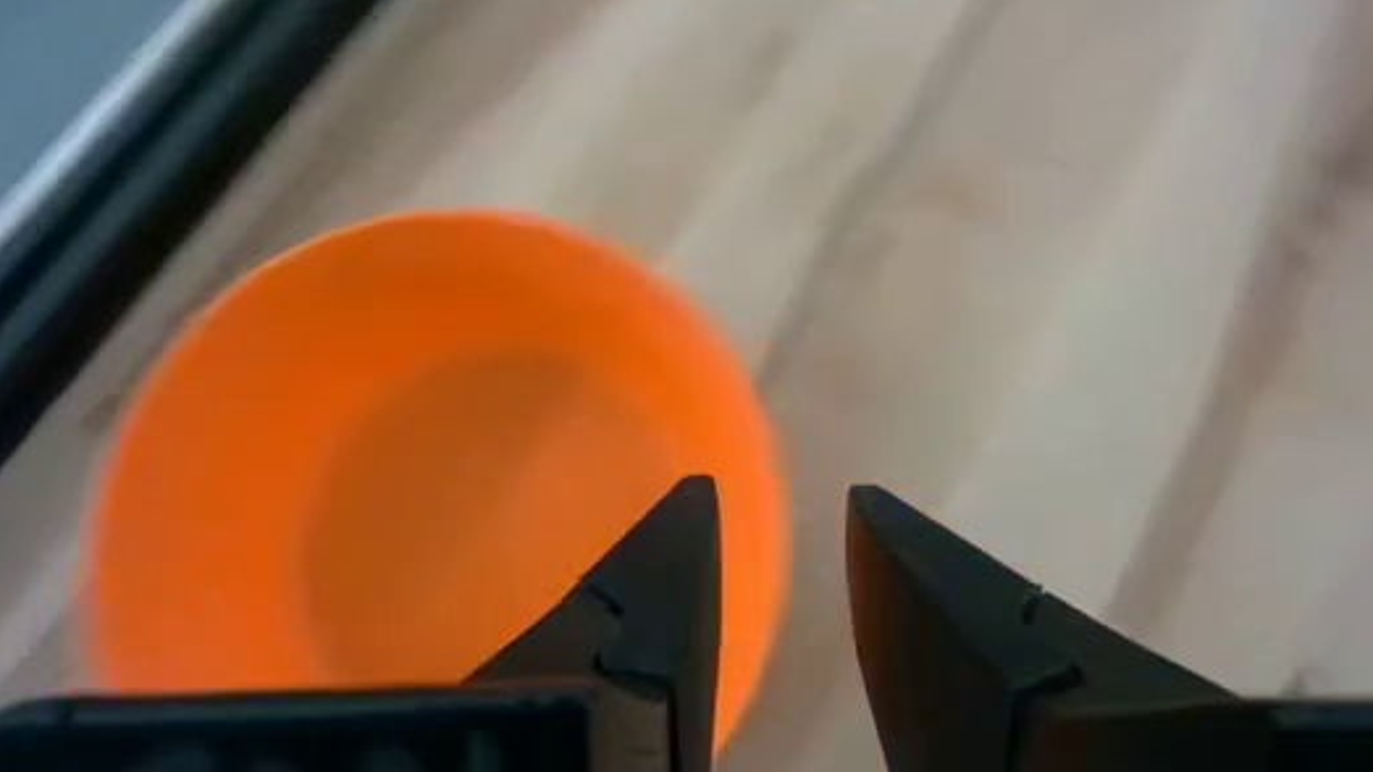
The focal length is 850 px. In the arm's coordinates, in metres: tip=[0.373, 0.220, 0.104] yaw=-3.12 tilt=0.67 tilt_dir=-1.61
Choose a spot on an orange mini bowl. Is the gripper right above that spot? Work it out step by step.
Orange mini bowl: at (442, 397)
Spot straight below the gripper: (763, 554)
Gap right in the picture ≈ -0.068 m
Gap up in the picture ≈ 0.038 m
Picture right, in the arm's axes = (cos(yaw), sin(yaw)) = (cos(-3.12), sin(-3.12)) = (-1.000, -0.022)
Picture up, in the arm's axes = (-sin(yaw), cos(yaw)) = (0.022, -1.000)
Move = gap right · picture right + gap up · picture up = -0.068 · (-1.000, -0.022) + 0.038 · (0.022, -1.000) = (0.069, -0.037) m
New position = tip + move = (0.373, 0.220) + (0.069, -0.037) = (0.442, 0.183) m
Distance to move = √(0.069² + (-0.037)²) = 0.078 m
Lined up (within 0.02 m)? 0.078 ≥ 0.02, so no
